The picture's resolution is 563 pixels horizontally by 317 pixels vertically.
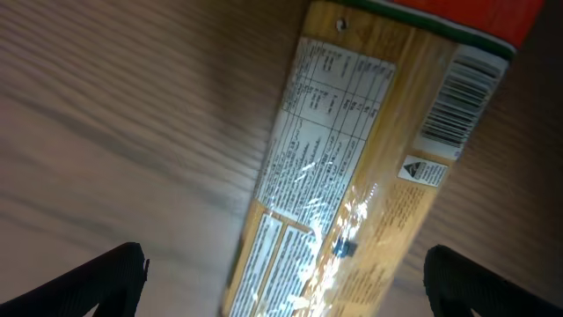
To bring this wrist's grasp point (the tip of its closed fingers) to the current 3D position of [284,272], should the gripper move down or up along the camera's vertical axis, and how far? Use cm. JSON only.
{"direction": "down", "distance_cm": 2.4}

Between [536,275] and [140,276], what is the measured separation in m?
0.211

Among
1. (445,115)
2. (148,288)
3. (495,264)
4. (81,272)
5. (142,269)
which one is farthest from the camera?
(148,288)

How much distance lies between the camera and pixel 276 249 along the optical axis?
0.473 feet

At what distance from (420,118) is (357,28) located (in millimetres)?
45

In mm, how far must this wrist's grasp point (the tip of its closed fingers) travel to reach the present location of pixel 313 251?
49

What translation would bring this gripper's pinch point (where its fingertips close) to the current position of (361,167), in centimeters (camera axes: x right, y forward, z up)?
(3.5, 3.2, 3.0)

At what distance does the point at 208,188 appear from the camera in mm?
171

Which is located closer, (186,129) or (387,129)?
(387,129)

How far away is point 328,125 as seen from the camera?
0.125 metres

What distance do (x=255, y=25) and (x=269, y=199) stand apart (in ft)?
0.286

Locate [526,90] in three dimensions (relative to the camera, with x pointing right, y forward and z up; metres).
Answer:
(0.120, 0.140, 0.034)

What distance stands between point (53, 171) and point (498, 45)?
0.246 metres

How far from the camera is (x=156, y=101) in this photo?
16.0 centimetres

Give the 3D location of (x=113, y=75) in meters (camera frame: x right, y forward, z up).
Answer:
(-0.095, 0.158, 0.047)

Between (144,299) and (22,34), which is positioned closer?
(22,34)

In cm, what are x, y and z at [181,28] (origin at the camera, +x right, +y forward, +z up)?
(-5.3, 14.8, 6.8)

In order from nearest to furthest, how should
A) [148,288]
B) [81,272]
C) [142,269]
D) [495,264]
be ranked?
[81,272] → [142,269] → [495,264] → [148,288]

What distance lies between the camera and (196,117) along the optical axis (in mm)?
160

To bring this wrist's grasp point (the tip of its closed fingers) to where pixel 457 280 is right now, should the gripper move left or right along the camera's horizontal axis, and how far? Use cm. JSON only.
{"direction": "right", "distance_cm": 4.7}

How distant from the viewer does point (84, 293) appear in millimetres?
71

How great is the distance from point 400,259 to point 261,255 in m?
0.071

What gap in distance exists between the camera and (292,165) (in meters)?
0.132

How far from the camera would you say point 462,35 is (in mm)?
110

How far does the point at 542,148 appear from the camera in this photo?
0.147 m

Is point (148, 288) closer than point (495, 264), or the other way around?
point (495, 264)

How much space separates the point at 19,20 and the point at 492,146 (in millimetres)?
264
